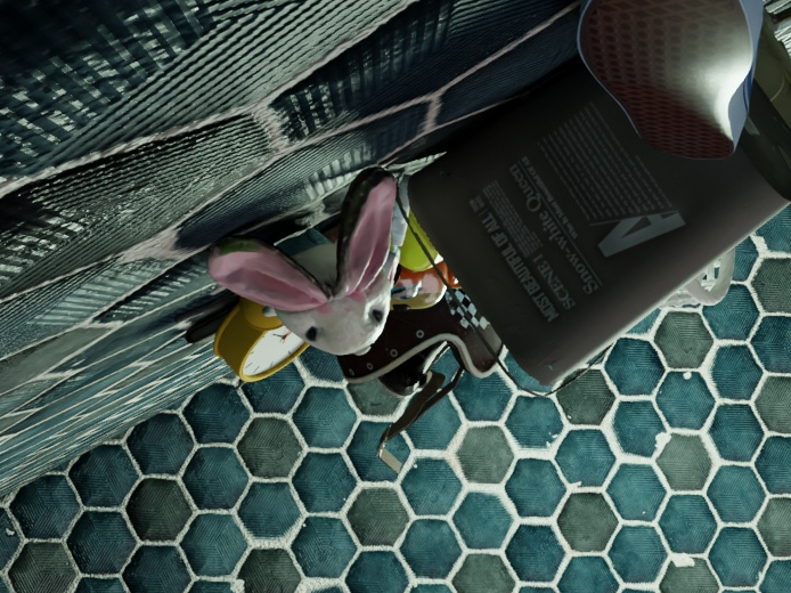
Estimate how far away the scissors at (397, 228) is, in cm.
83.8
